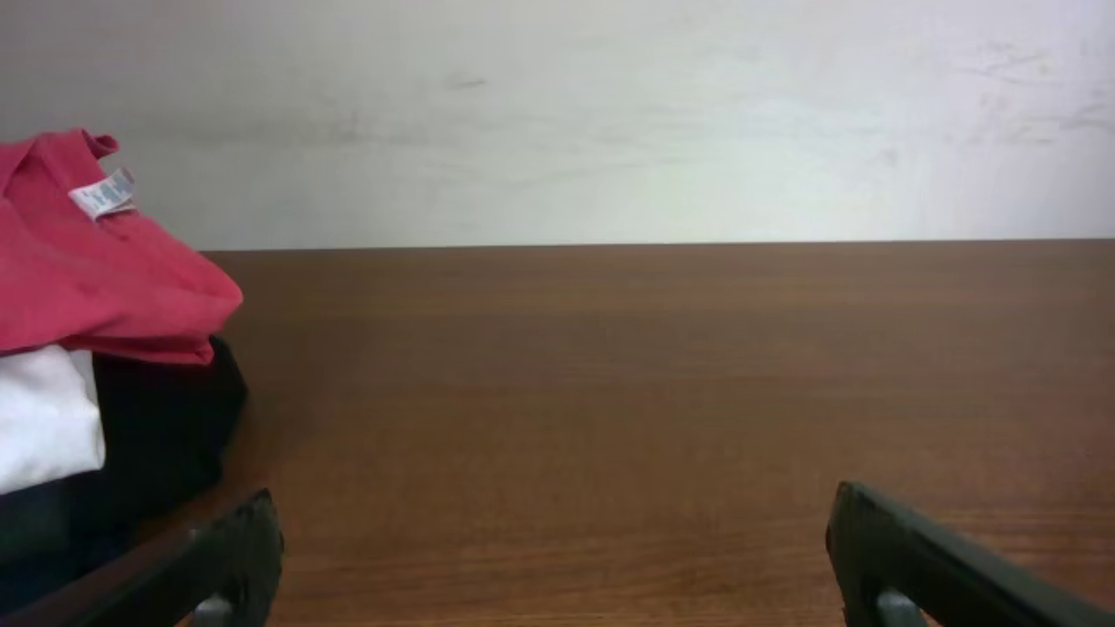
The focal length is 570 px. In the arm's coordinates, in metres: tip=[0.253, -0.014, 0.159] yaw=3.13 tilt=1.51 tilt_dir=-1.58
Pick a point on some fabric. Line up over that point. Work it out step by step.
Fabric: at (53, 441)
Where the gripper would land: below the picture
Gap right in the picture ≈ -0.212 m
Gap up in the picture ≈ 0.113 m
Picture right, in the arm's axes = (cos(yaw), sin(yaw)) = (cos(3.13), sin(3.13)) = (-1.000, 0.012)
Picture up, in the arm's axes = (-sin(yaw), cos(yaw)) = (-0.012, -1.000)
Move = gap right · picture right + gap up · picture up = -0.212 · (-1.000, 0.012) + 0.113 · (-0.012, -1.000) = (0.211, -0.116) m
Target = tip + move = (0.253, -0.014) + (0.211, -0.116) = (0.464, -0.130) m
Length of the move = √(0.211² + (-0.116)²) = 0.241 m
Lined up already (within 0.02 m)? 0.241 ≥ 0.02, so no
